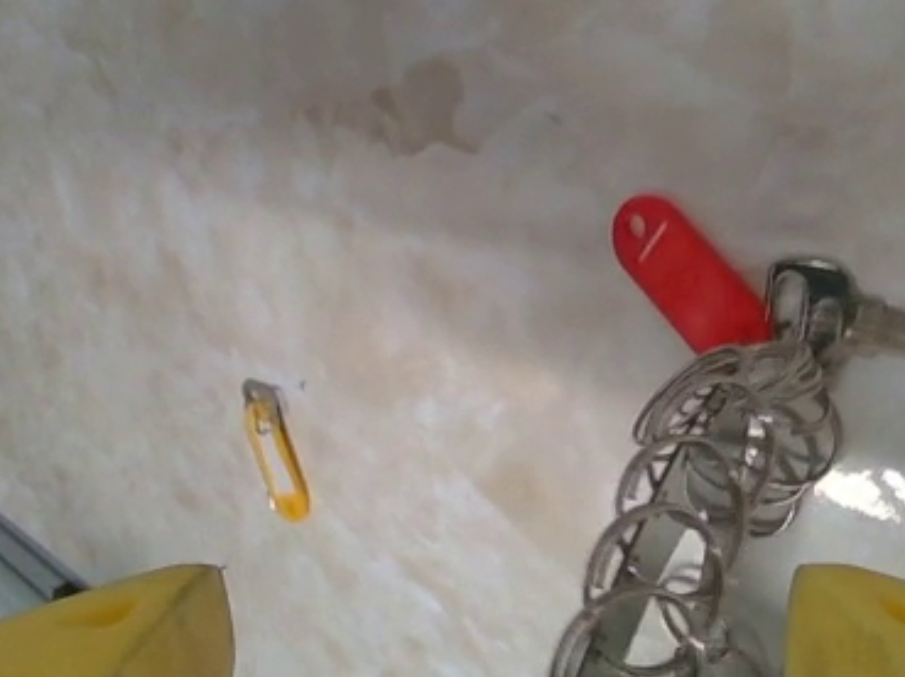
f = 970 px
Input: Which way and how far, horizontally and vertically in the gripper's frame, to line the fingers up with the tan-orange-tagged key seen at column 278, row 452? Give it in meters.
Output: left: 0.085 meters, down: 0.158 meters
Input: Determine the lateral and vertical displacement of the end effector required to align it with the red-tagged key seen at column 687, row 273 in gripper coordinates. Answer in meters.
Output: right: 0.042 meters, down: 0.030 meters
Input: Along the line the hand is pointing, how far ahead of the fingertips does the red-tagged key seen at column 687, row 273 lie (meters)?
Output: about 0.129 meters
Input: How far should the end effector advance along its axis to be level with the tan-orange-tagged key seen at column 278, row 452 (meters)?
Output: about 0.229 meters
